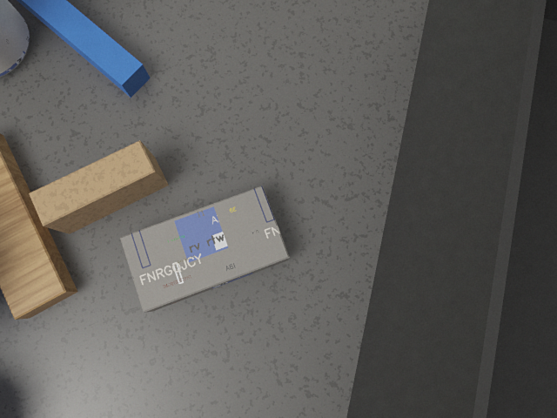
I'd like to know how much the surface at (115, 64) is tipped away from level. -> 0°
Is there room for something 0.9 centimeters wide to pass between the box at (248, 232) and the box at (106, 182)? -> Yes
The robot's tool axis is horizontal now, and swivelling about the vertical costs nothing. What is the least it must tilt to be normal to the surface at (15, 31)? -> 0°
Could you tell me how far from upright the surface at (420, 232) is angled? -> 0°
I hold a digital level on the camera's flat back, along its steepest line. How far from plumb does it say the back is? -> 79°
